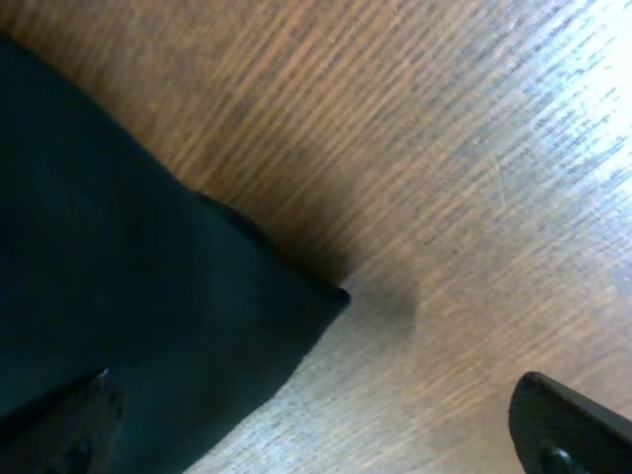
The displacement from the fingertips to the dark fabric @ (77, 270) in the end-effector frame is 66 mm to the left, 13 mm up and 31 mm forward.
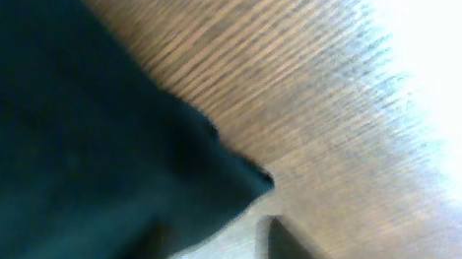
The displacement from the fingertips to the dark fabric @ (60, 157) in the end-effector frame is 53 mm to the left, 13 mm up and 20 mm forward.
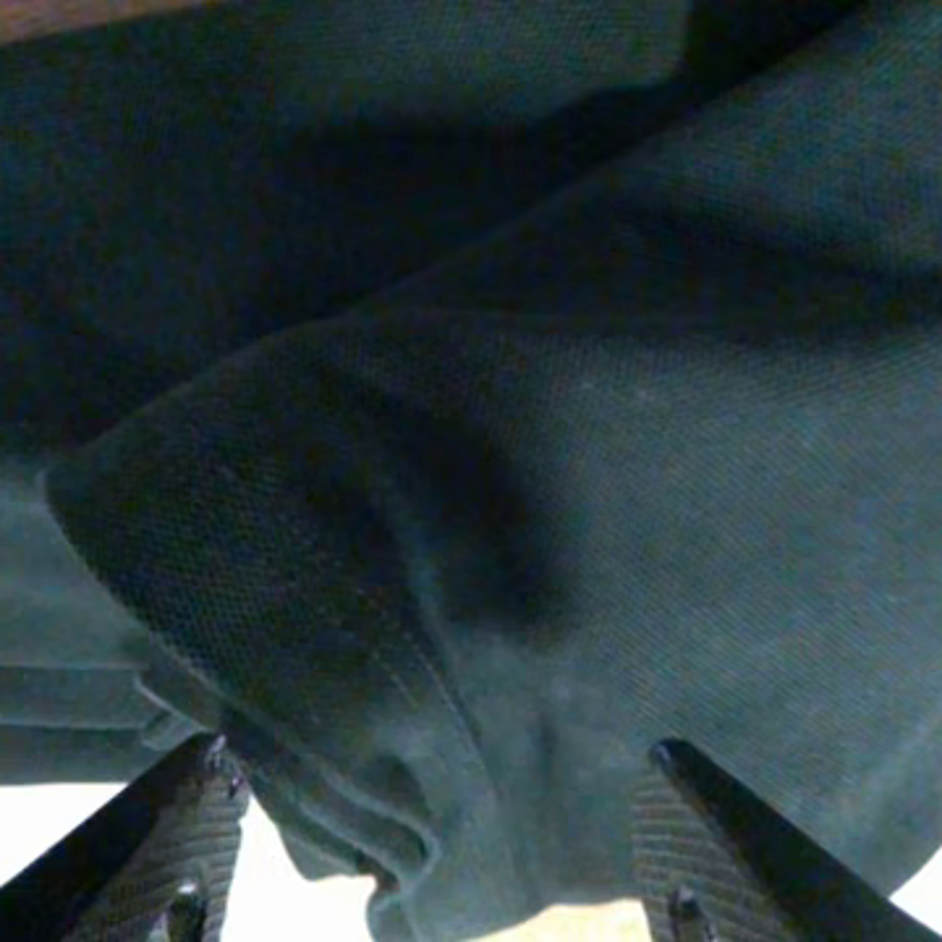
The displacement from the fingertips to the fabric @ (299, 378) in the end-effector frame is 19 mm to the left, 34 mm up and 39 mm forward.
